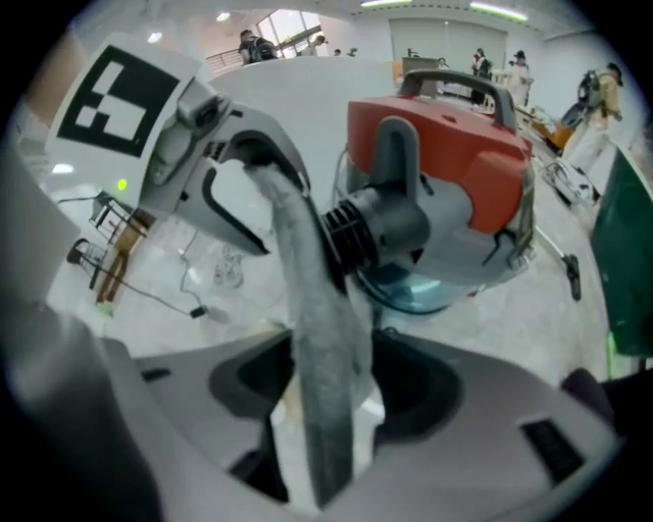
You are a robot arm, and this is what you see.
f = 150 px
**Give me the depth of the spot at pixel (367, 140). A rough figure will do.**
Maybe 0.11 m.

**I wonder if the spot at pixel (244, 267) is further away from the camera than the black ribbed collar seen at (352, 233). (Use 'null' if it's out of view.)**
Yes

**How much distance lies between the spot at pixel (468, 200) and the spot at pixel (351, 240), point to point? A rough figure will do.**
It comes to 0.09 m.

